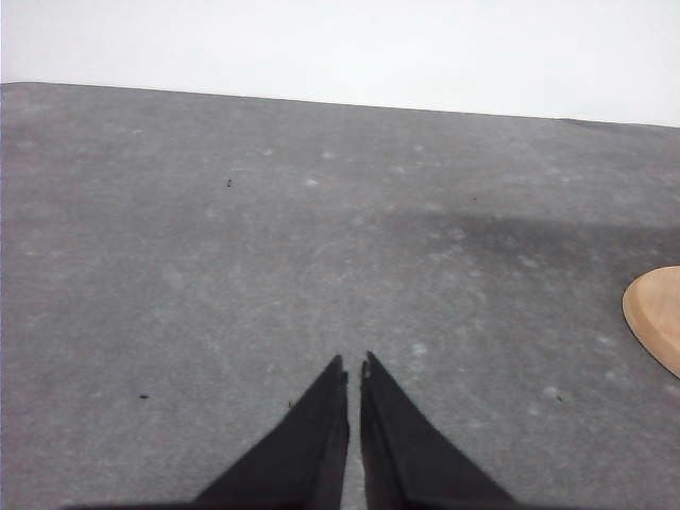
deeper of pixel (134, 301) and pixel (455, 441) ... pixel (134, 301)
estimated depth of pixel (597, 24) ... 65.8 cm
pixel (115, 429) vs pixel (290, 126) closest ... pixel (115, 429)
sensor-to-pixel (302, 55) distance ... 66.3 cm
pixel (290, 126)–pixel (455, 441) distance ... 45.9 cm
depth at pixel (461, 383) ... 27.3 cm
